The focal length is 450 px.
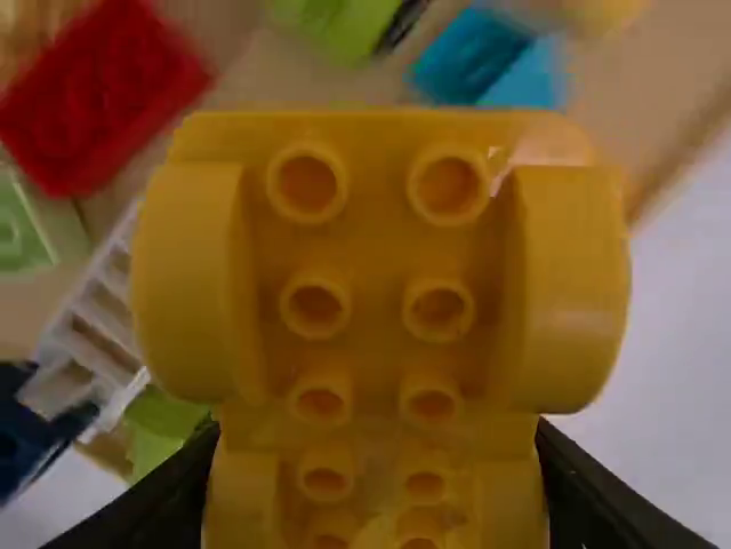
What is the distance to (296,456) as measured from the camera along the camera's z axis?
0.232 feet

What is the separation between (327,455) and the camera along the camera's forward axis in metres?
0.07

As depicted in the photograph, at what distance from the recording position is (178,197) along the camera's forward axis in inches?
2.05

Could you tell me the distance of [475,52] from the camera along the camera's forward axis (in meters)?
0.13

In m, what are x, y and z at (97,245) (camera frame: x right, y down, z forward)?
(-0.108, -0.013, 0.171)

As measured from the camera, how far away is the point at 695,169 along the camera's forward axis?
0.16 m

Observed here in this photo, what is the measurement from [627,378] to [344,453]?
0.16 metres

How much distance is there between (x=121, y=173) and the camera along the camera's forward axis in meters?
0.17

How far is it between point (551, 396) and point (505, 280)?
16mm

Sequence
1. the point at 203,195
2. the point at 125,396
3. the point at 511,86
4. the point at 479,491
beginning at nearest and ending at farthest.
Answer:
the point at 203,195 < the point at 479,491 < the point at 511,86 < the point at 125,396

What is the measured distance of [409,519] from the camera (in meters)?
0.08

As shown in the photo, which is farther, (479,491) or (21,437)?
(21,437)

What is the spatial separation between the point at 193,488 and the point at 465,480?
0.04 m

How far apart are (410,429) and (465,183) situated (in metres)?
0.04

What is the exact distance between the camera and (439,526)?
0.08 m

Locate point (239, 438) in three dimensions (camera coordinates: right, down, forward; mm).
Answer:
(-21, 25, 69)

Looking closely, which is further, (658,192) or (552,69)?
(658,192)
